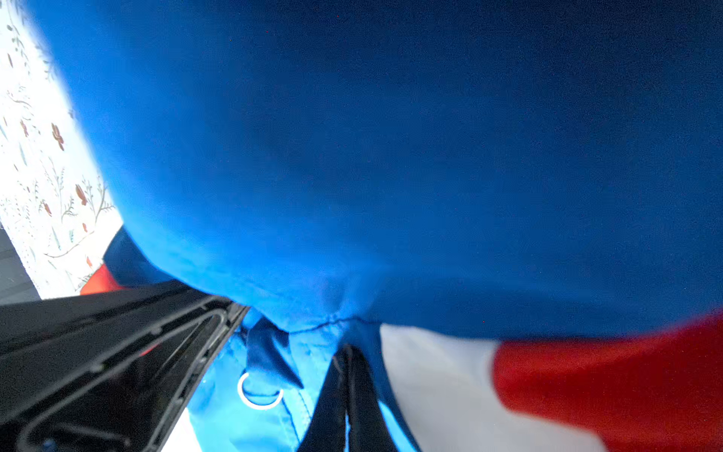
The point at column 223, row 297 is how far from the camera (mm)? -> 101 mm
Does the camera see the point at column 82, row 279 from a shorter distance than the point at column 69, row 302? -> no
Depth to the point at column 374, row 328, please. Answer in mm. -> 83 mm
